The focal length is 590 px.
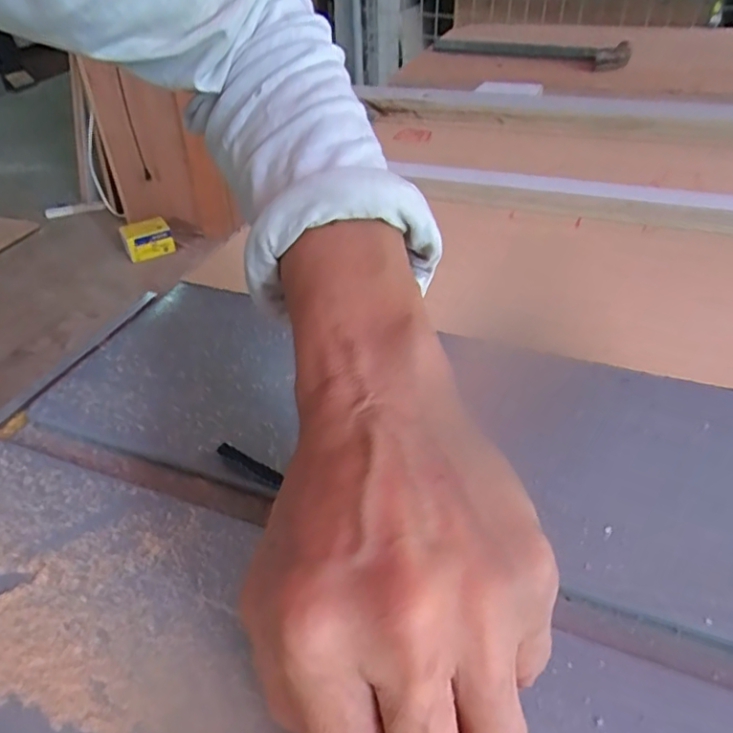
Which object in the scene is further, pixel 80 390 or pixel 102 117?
pixel 102 117

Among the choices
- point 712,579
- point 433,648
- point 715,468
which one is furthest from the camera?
point 715,468

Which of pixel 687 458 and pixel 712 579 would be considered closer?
pixel 712 579

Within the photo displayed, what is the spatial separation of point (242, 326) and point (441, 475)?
255 millimetres

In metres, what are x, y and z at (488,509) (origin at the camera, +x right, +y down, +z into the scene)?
(0.034, 0.040, 0.167)

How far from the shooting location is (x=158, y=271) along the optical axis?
6.443 feet

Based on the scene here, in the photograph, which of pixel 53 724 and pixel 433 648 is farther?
pixel 53 724

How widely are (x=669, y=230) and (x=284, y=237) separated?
1.193 ft

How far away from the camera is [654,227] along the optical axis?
47.0 centimetres

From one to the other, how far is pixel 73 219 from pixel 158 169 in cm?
47.1

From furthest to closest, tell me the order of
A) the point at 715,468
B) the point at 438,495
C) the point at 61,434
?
1. the point at 61,434
2. the point at 715,468
3. the point at 438,495

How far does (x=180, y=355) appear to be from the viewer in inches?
14.91

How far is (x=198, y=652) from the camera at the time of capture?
0.760 feet

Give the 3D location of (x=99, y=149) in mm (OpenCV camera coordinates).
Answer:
(-909, -739, 2020)

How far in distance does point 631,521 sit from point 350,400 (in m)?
0.162

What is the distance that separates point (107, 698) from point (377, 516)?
143 millimetres

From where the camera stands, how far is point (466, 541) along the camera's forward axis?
0.157 meters

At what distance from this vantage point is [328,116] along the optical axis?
0.837 ft

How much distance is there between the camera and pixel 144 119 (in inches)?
74.55

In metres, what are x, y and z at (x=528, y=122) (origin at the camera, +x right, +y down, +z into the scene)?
(0.177, -0.265, 0.646)

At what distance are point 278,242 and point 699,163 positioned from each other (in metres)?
0.484

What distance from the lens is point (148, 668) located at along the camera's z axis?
0.228m

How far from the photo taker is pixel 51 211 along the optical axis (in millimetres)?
2262
